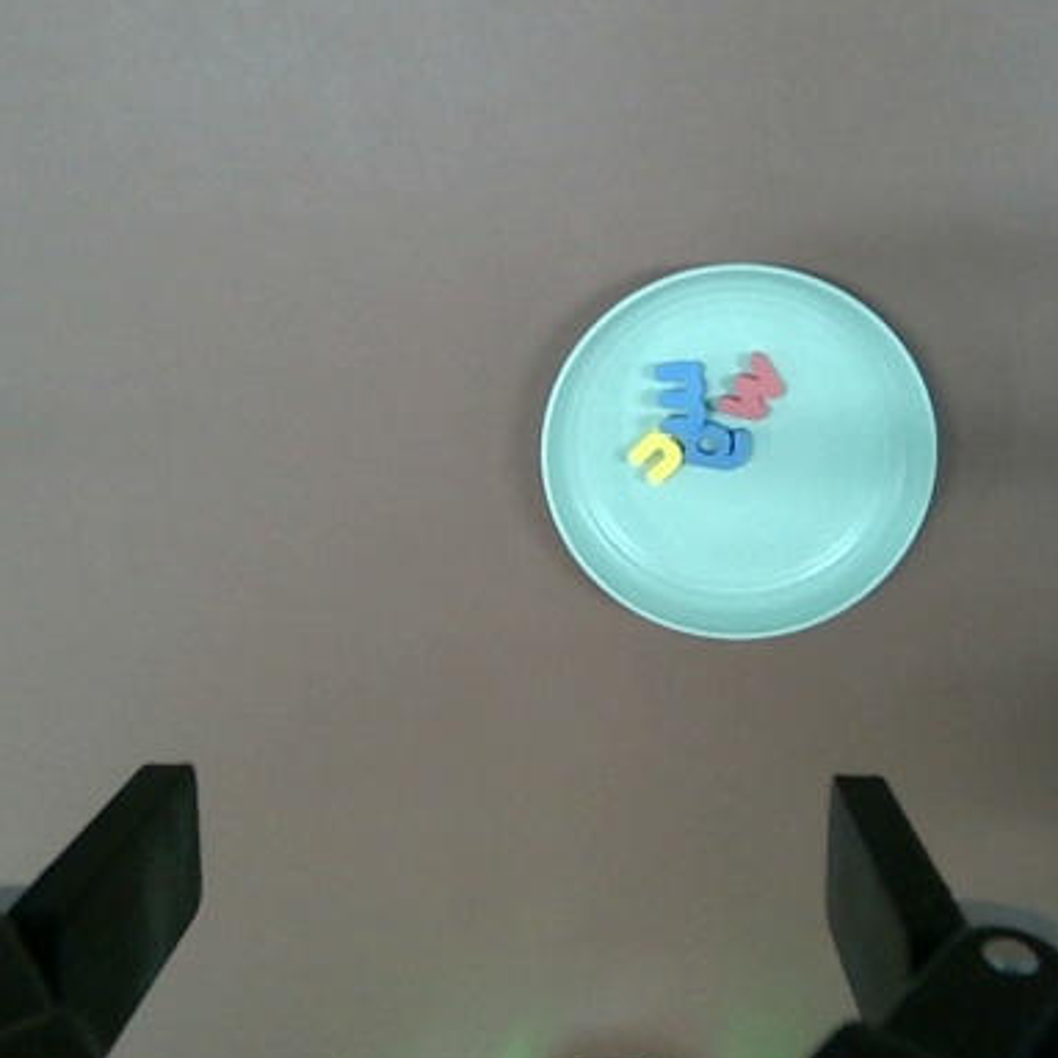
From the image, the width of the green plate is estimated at 198mm.
